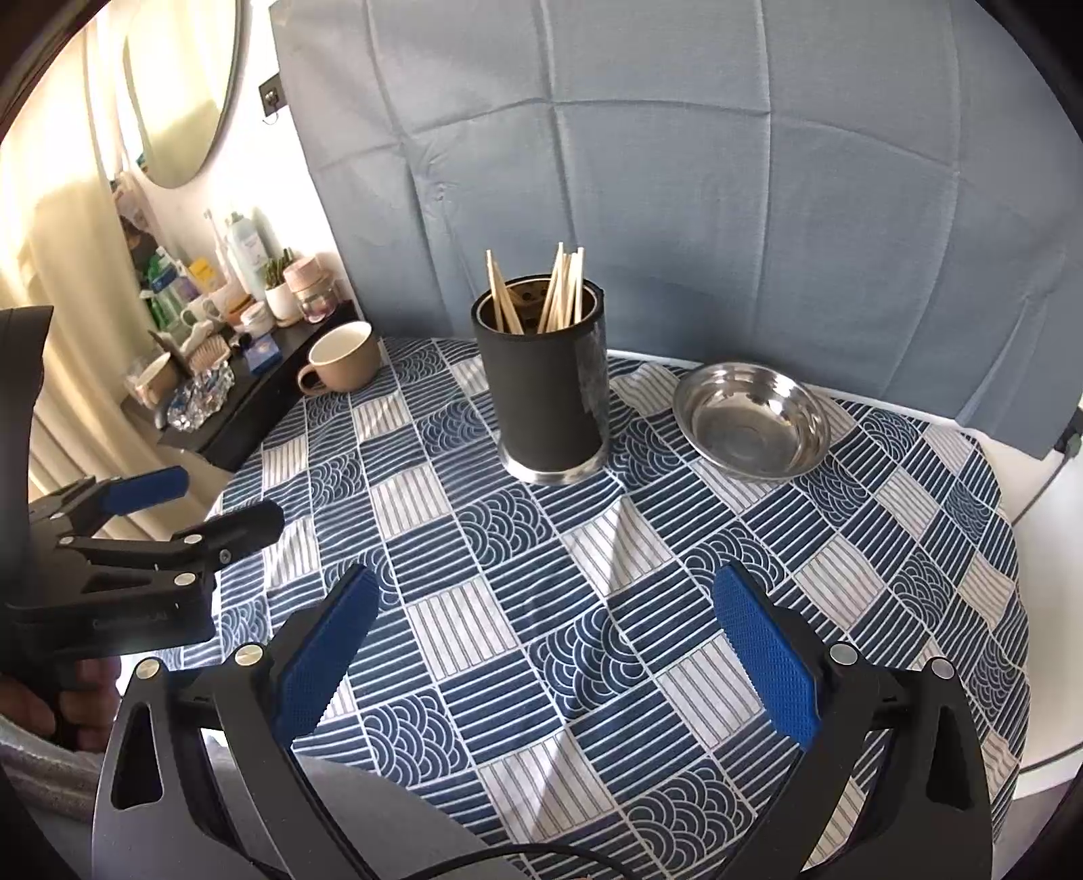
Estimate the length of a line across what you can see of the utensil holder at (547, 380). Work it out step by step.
True span ~ 19.4 cm
Edge pixels: (535, 276), (547, 483)
Span in the image = sqrt((547 - 535)**2 + (483 - 276)**2) = 207 px
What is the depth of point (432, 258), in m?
0.501
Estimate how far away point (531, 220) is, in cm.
41.2
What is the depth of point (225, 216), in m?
0.496
